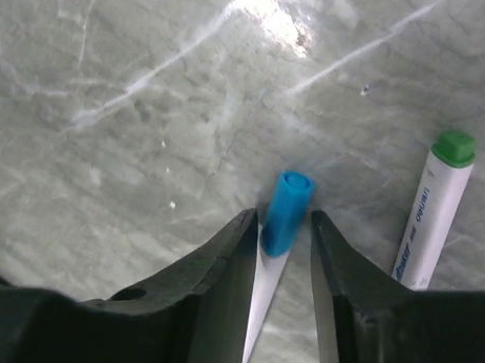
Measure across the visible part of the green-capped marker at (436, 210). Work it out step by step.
True span ≈ 1.3 cm
Edge pixels: (414, 202), (453, 217)
Span in pixels = √((453 − 414)² + (217 − 202)²) = 42 px
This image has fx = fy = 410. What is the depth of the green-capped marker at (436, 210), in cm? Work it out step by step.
Depth = focal length × true span / span in pixels = 410 × 1.3 / 42 = 12.7 cm
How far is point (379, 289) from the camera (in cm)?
7.9
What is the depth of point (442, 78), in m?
0.12
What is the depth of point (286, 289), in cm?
17.0
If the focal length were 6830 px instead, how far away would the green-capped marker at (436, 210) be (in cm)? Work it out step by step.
Depth = focal length × true span / span in pixels = 6830 × 1.3 / 42 = 211.4 cm
